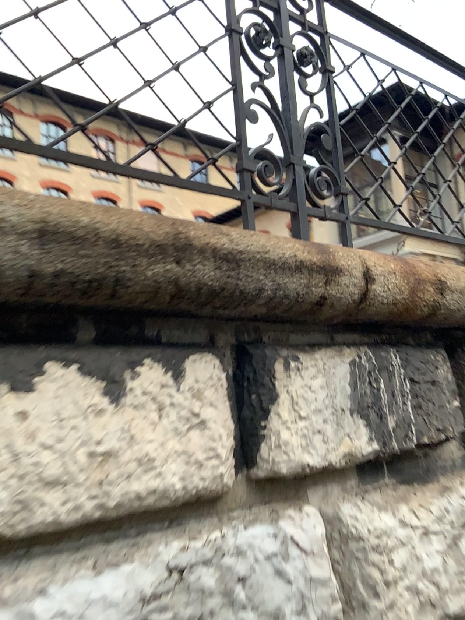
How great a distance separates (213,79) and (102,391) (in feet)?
3.08

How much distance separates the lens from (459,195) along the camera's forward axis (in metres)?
2.40

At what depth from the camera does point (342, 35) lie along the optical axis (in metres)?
2.07

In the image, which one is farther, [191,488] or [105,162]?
[105,162]

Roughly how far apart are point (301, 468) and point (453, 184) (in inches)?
59.8

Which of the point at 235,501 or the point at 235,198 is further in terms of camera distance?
the point at 235,198

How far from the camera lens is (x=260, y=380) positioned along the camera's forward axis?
1.43 m

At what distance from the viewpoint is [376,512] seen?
1.52 m

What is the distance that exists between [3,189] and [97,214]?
0.16 m

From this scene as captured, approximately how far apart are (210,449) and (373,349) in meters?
0.66

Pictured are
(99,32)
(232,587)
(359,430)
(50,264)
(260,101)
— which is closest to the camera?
(50,264)

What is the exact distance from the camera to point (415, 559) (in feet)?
5.11

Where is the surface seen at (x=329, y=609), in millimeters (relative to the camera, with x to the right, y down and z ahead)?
(210, 649, 1314)

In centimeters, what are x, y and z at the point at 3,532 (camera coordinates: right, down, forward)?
(-37, 36, 98)

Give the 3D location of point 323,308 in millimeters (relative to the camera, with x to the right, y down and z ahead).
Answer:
(228, -4, 1479)

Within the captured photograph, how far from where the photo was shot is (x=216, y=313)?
133 cm

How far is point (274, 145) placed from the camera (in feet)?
5.69

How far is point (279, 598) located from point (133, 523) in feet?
1.11

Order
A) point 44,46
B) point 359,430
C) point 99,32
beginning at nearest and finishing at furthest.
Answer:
point 44,46 → point 99,32 → point 359,430

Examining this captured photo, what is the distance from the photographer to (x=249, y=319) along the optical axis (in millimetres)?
1438

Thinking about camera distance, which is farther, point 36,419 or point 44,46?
point 44,46

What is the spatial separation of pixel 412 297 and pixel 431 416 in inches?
15.4

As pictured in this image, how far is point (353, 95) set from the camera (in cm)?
202
